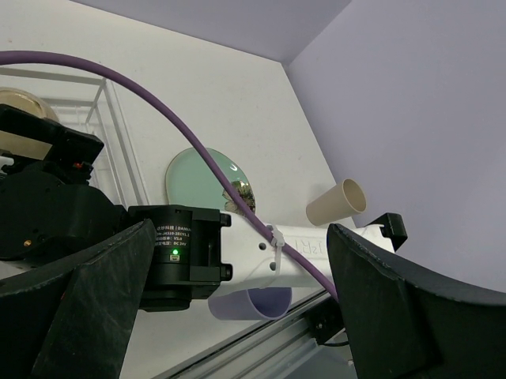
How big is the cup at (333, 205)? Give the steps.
Real size ≈ 14.4 cm
Edge pixels: (308, 218), (362, 191)
Size in the image = √((362 − 308)² + (218 − 191)²) = 60 px
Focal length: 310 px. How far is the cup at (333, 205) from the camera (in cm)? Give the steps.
Distance from the camera = focal length × real size ÷ size in the image = 310 × 14.4 ÷ 60 = 74.4 cm
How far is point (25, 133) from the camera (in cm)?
26.5
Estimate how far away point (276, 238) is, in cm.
27.3
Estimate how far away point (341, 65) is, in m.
0.938
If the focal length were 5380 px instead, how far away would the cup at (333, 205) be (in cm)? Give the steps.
Distance from the camera = focal length × real size ÷ size in the image = 5380 × 14.4 ÷ 60 = 1291.2 cm
